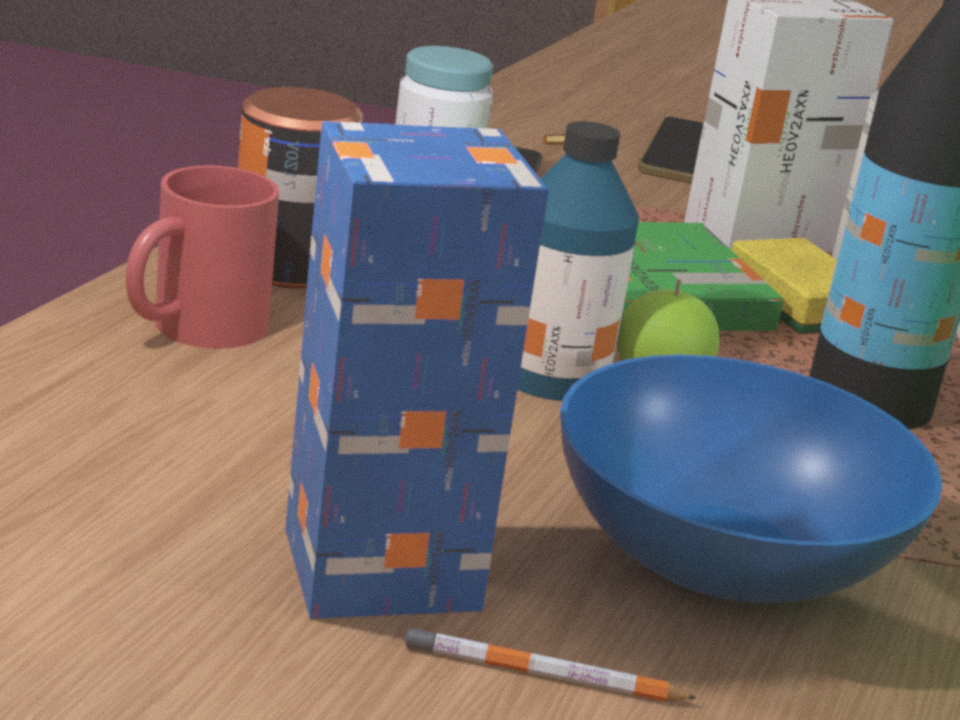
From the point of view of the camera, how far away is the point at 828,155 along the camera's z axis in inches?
45.26

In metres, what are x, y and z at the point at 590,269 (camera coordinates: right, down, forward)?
(0.061, -0.050, 0.885)

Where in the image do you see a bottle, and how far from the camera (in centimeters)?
(579, 264), 88.3 centimeters

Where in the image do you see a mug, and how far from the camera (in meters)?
(209,257), 0.897 meters

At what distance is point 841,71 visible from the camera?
3.677 ft

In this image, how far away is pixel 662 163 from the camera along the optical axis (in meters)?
1.309

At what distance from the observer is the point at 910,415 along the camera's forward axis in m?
0.937

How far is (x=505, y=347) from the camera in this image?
662 millimetres

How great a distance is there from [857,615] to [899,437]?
0.314 ft

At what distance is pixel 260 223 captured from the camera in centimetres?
90.2

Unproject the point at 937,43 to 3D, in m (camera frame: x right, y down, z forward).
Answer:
(0.245, -0.169, 0.863)

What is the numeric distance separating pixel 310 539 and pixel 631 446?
202 mm

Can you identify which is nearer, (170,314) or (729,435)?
(729,435)

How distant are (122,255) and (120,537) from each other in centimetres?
191.3

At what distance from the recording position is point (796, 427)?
84.0 cm

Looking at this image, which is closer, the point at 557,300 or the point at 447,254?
the point at 447,254

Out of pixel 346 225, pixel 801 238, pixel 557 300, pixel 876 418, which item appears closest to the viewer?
pixel 346 225

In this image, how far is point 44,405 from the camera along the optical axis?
838 millimetres

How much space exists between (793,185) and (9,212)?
6.047 feet
